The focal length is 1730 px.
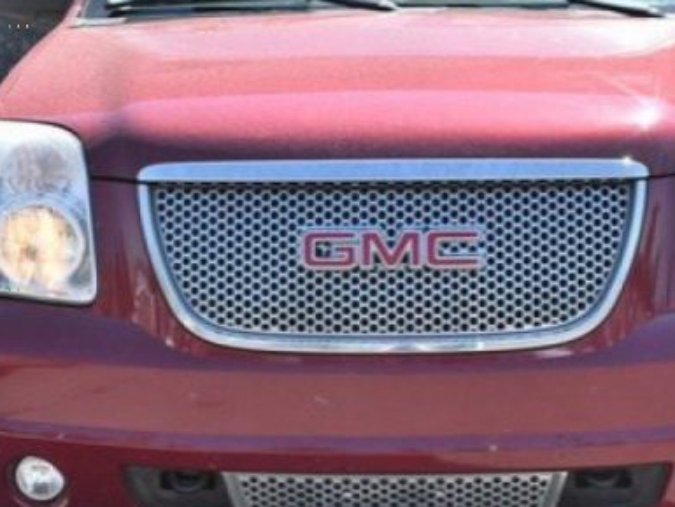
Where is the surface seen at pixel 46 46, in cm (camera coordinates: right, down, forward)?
(-69, -49, 412)

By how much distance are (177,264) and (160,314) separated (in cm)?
10

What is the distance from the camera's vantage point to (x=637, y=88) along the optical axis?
3441 mm

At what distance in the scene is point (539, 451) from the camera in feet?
10.5

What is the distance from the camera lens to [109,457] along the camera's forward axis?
129 inches

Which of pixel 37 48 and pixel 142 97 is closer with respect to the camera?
pixel 142 97

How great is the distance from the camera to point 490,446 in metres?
3.19

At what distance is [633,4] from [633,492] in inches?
55.1

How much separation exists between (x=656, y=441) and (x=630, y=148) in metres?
0.55

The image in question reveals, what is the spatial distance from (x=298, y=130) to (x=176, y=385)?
532 mm

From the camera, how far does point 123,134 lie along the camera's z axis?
3.35 meters

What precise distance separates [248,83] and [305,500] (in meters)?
0.85

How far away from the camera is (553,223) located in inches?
128

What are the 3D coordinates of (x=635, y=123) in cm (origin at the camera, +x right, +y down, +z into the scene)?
(57, -25, 330)

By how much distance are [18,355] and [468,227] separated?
888 millimetres

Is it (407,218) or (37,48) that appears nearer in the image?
(407,218)

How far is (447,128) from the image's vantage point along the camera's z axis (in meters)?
3.27

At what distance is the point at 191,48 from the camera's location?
12.6ft

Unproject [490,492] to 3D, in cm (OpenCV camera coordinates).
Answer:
(29, 45, 327)

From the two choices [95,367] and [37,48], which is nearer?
[95,367]

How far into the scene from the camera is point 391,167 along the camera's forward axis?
3222 millimetres
